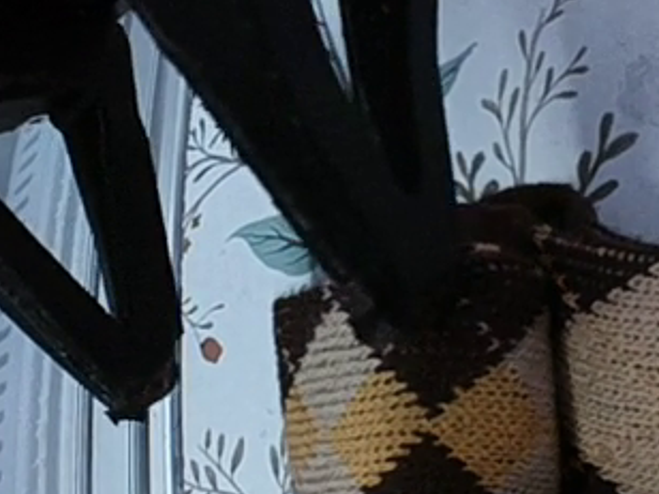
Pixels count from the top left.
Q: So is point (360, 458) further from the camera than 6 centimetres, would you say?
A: Yes
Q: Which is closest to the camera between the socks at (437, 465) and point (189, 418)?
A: The socks at (437, 465)
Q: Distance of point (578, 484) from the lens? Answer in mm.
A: Approx. 89 millimetres
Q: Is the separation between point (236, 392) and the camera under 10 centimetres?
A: No
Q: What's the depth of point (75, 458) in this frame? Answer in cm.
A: Approx. 20.1 centimetres
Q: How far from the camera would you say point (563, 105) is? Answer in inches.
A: Approx. 5.0 inches
